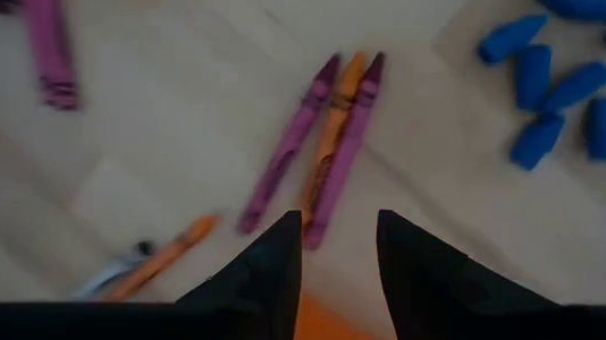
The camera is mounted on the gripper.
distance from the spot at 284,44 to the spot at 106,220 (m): 0.132
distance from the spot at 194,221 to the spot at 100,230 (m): 0.056
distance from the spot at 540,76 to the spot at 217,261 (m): 0.166
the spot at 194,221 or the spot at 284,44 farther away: spot at 194,221
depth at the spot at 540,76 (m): 0.138
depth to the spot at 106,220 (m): 0.197
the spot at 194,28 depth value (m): 0.163
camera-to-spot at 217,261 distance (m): 0.191
